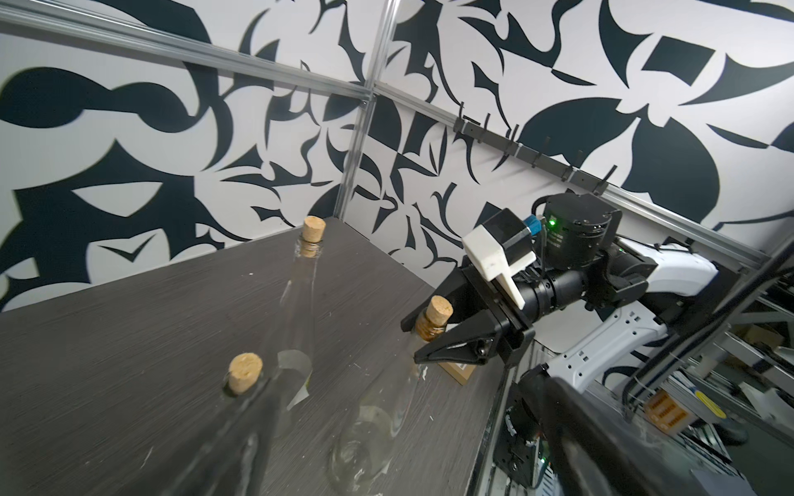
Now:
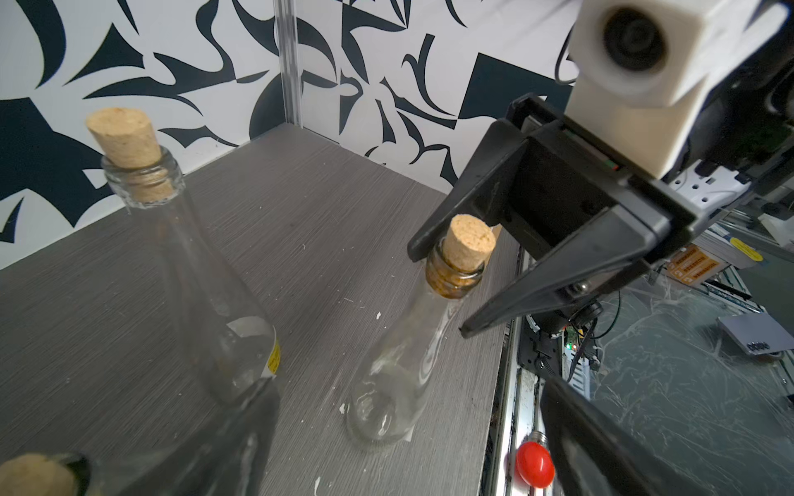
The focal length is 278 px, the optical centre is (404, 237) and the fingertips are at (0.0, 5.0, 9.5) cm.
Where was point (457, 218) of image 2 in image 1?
[434, 296]
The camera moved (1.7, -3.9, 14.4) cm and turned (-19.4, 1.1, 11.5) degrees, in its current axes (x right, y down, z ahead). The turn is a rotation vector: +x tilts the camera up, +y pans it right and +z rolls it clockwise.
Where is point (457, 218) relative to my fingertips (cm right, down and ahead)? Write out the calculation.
In image 1: (434, 296)
Lens distortion: small, but non-square pixels can throw off triangulation
Estimated depth: about 13.4 cm
Right of the camera = (x - centre x) * depth / focal length = (457 - 404) * 13.4 / 278 = 2.6 cm
Down from the camera = (y - centre y) * depth / focal length = (218 - 237) * 13.4 / 278 = -0.9 cm
From the fingertips = (right, down, depth) - fingertips = (2.6, -0.9, 13.4) - (0.0, 5.0, 9.5) = (2.6, -5.9, 3.9) cm
Is that point where the fingertips would close? no
